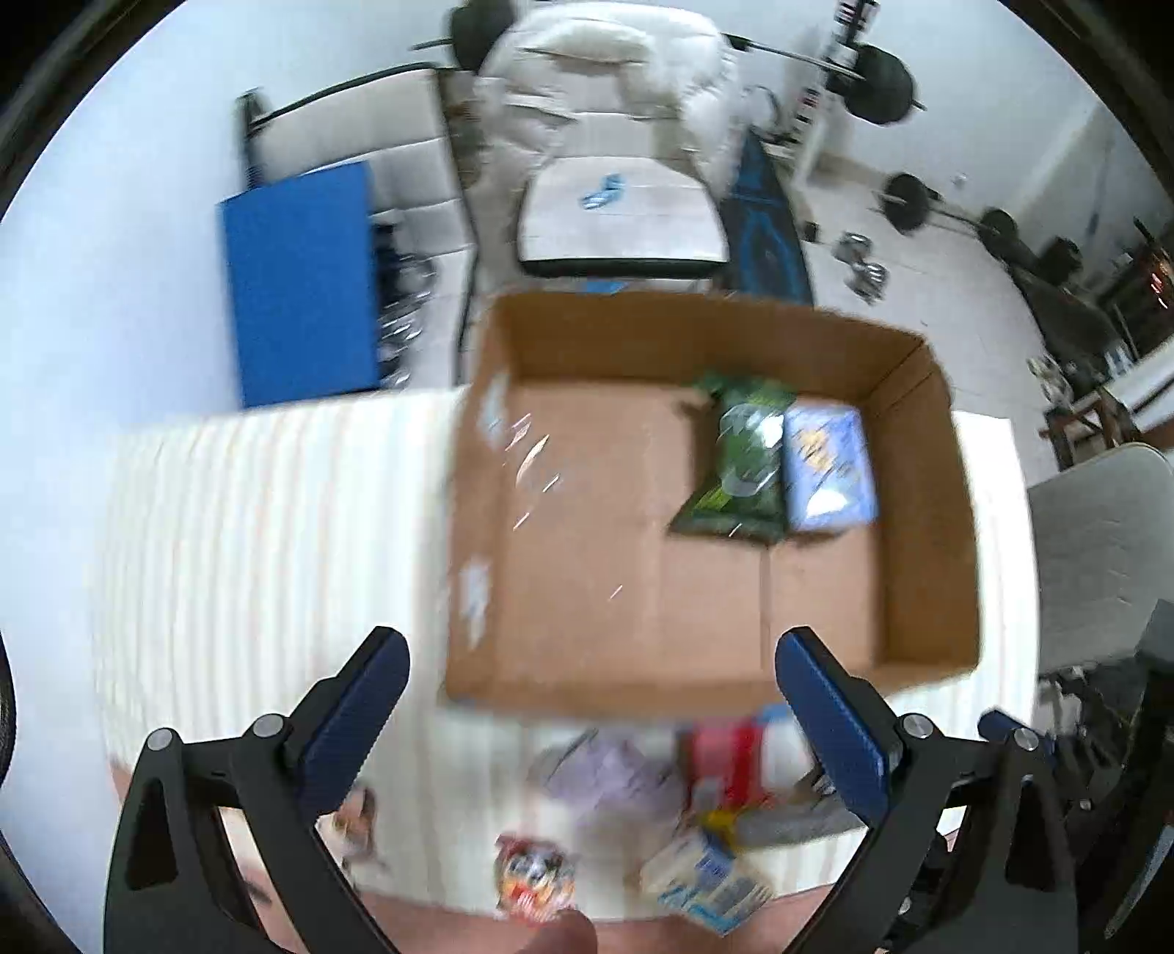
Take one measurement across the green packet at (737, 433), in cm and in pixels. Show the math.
Actual span ≈ 12.1 cm
Edges: (726, 536), (744, 377)
Span in pixels = sqrt((744 - 726)^2 + (536 - 377)^2) = 160 px
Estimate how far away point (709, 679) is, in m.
0.307
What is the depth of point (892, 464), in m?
0.327
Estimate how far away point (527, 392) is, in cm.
36.5
